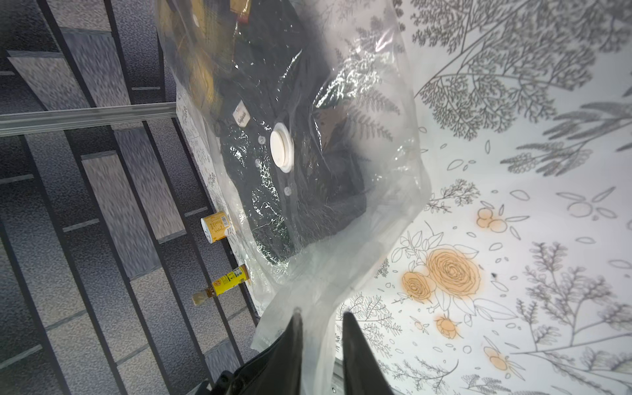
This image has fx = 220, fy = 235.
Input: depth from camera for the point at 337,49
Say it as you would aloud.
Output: nineteen centimetres
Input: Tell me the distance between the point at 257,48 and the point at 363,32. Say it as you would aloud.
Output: twelve centimetres
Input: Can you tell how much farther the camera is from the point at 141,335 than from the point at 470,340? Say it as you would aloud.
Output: forty-five centimetres
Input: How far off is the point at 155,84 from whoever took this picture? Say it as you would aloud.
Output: sixty-six centimetres
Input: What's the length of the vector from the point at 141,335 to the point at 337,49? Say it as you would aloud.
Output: eighty-four centimetres
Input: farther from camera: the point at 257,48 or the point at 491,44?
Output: the point at 257,48
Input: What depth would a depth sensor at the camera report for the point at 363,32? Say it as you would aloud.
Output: seventeen centimetres
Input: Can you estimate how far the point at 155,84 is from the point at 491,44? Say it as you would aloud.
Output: eighty-three centimetres
